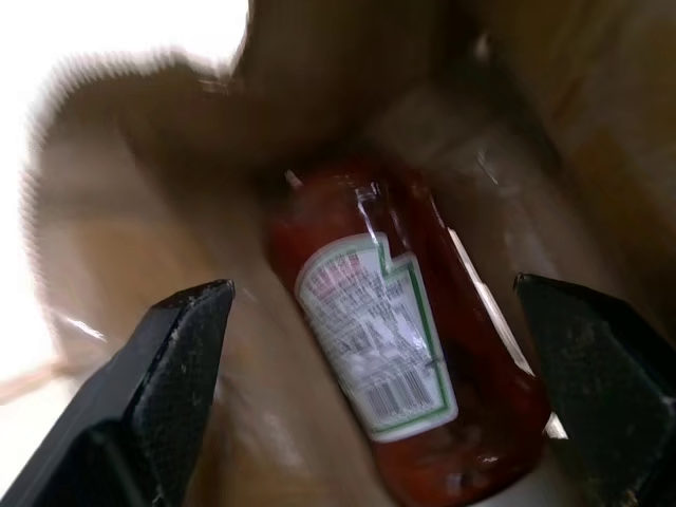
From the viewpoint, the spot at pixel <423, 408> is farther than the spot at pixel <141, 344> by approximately 4.1 cm.
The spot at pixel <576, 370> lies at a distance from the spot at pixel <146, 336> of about 7.8 cm.
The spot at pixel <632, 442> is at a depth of 6.6 cm.
